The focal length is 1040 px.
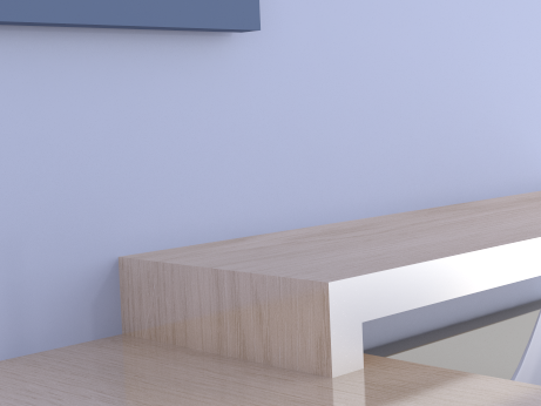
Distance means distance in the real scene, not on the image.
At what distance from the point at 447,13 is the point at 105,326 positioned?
3.37 feet

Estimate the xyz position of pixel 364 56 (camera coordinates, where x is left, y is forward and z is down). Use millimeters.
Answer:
(-183, 2019, -286)

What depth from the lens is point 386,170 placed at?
207 centimetres

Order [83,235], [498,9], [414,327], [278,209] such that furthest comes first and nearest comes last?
[498,9] > [414,327] > [278,209] > [83,235]

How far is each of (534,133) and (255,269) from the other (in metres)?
1.20

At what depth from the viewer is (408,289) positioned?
1.42 m

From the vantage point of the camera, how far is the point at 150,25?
5.22ft

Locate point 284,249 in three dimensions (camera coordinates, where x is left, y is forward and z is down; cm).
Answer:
(-2, 164, 7)

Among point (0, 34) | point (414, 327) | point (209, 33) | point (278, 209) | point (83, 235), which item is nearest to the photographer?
point (0, 34)

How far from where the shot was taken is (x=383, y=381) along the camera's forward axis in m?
1.29

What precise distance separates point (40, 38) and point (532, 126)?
4.25 feet

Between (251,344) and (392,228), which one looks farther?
(392,228)

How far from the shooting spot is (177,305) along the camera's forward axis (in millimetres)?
1551

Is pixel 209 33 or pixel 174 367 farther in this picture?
pixel 209 33

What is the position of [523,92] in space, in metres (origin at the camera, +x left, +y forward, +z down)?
(-0.59, 2.39, -0.26)

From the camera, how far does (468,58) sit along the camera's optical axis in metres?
2.25

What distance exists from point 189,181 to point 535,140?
1.03m

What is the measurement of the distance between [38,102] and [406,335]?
0.95m

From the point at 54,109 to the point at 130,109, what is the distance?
5.3 inches

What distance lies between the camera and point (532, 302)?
241 centimetres

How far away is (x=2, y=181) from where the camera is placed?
4.98 ft

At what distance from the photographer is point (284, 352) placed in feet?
4.55

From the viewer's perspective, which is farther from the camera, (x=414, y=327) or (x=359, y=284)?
(x=414, y=327)
